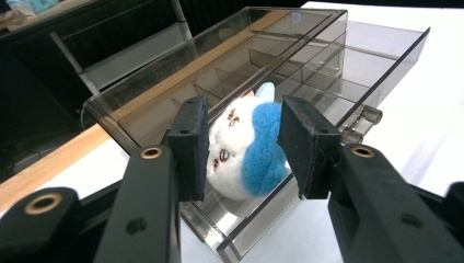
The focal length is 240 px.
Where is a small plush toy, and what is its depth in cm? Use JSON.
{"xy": [245, 148], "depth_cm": 13.0}
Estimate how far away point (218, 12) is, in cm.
181.1
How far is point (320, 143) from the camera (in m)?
0.08
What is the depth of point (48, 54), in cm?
125.3
